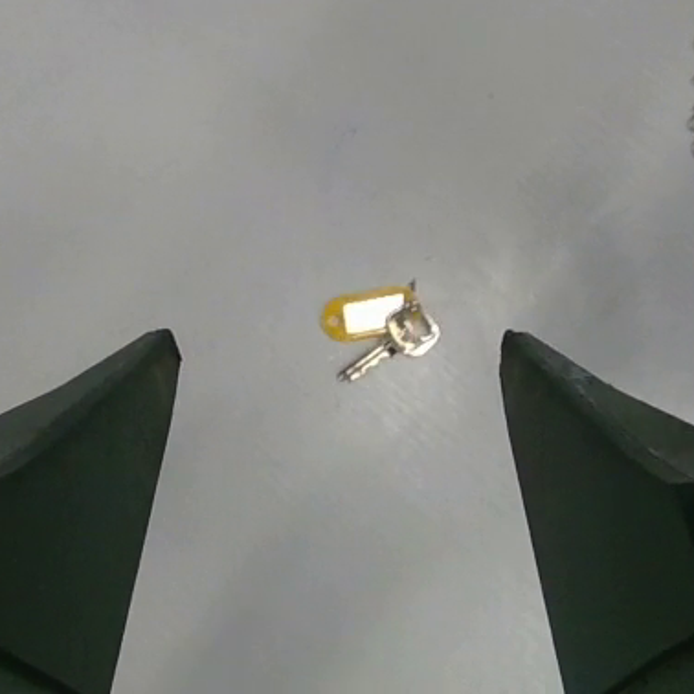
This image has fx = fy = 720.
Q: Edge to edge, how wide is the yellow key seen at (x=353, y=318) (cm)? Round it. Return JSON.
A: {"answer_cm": 2}
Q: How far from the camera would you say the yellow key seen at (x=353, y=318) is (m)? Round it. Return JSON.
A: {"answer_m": 0.36}
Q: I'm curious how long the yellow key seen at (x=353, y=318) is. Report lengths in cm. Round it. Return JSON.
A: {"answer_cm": 4}
